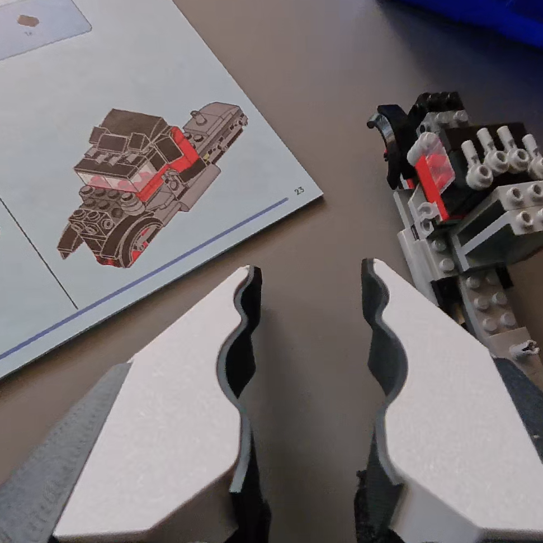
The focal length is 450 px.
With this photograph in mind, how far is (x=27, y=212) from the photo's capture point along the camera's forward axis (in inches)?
6.17

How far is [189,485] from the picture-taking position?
6.8cm

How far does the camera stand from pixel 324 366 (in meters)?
0.152

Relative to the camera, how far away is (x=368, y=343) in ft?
0.516

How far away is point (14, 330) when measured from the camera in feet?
0.464

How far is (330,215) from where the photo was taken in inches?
6.93

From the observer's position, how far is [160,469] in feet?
0.232

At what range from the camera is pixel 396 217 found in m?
0.180

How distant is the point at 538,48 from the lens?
0.764 feet
